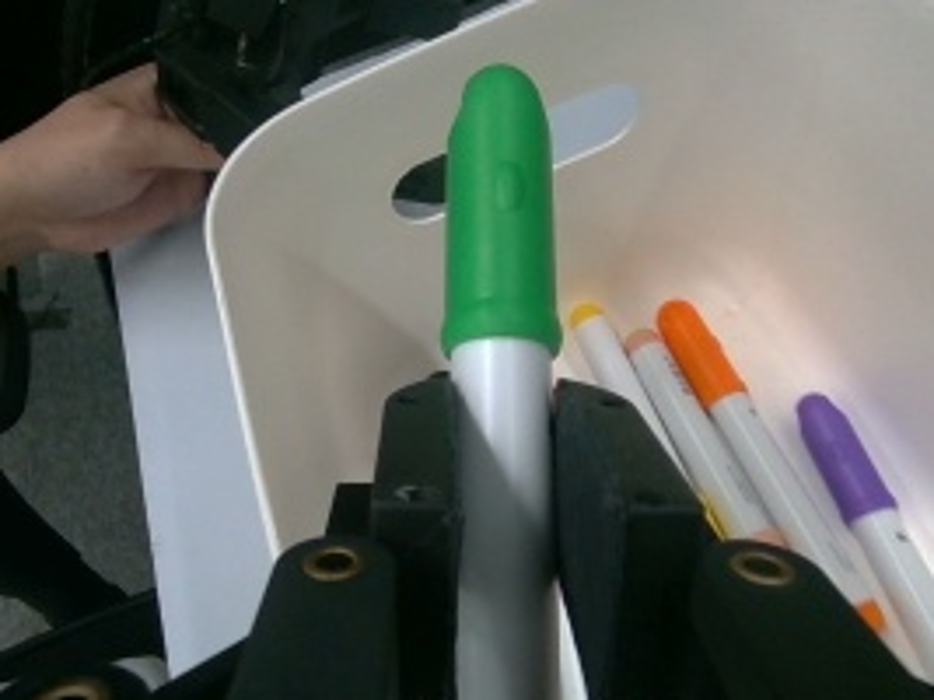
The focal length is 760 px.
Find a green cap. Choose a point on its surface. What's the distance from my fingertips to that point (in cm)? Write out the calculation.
Where the fingertips would meet: pixel (486, 444), depth ≈ 11.2 cm
Green cap: pixel (501, 218), depth ≈ 11.2 cm
Ahead = object depth - fingertip depth = 11.2 - 11.2 = 0.0 cm
Right of the fingertips ≈ 0.2 cm
Down from the fingertips ≈ -3.3 cm
Distance = √(ahead² + right² + down²) = √(0.0² + 0.2² + (-3.3)²) = 3.3 cm
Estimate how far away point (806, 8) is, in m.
0.20
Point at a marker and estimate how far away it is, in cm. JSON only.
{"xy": [844, 467], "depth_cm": 24.7}
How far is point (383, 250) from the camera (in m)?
0.25
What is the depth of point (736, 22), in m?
0.22
